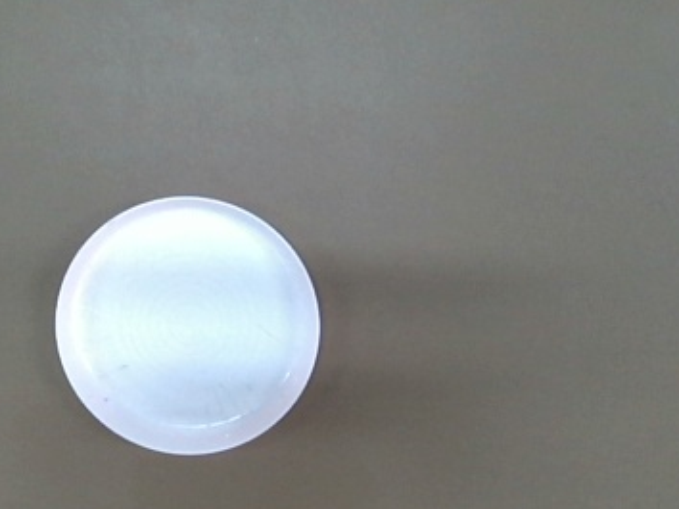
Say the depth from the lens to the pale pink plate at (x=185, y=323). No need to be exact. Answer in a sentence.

Along the camera's viewing axis, the pale pink plate at (x=185, y=323) is 52 cm out.

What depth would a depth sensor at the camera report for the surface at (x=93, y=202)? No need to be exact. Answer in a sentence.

The estimated depth of the surface at (x=93, y=202) from the camera is 51 cm.

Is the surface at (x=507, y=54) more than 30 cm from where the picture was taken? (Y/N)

Y

